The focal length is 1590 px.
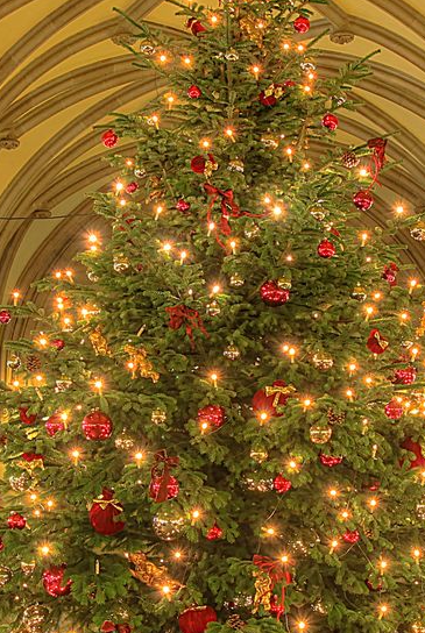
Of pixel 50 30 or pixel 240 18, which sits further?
pixel 50 30

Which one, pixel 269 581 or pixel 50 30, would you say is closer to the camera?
pixel 269 581

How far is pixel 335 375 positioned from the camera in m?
7.38

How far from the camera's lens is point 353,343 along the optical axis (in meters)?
7.55

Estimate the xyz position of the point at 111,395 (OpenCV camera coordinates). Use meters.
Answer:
(-0.45, 0.35, 7.07)

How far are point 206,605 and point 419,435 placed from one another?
1.32m

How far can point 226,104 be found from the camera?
798cm

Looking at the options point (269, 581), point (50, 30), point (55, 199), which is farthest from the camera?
point (55, 199)

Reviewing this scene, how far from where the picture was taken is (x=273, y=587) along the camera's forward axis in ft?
23.2

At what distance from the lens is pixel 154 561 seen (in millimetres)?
7556

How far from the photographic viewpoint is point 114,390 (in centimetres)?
737

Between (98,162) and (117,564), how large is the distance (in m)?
17.5

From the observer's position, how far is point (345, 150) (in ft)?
27.1

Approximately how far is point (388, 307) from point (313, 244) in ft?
2.07

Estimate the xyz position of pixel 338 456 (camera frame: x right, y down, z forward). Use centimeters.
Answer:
(57, 63, 716)

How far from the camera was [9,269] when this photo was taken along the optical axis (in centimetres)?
2485

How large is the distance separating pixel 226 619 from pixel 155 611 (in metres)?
0.36

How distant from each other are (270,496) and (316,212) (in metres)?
1.36

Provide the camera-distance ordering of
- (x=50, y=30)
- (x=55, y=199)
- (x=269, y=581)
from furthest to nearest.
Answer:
(x=55, y=199), (x=50, y=30), (x=269, y=581)

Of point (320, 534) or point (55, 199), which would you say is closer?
point (320, 534)

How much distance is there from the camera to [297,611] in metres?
7.47

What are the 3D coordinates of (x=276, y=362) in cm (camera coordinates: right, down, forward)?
(30, 22, 747)

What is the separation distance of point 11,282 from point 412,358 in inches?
715
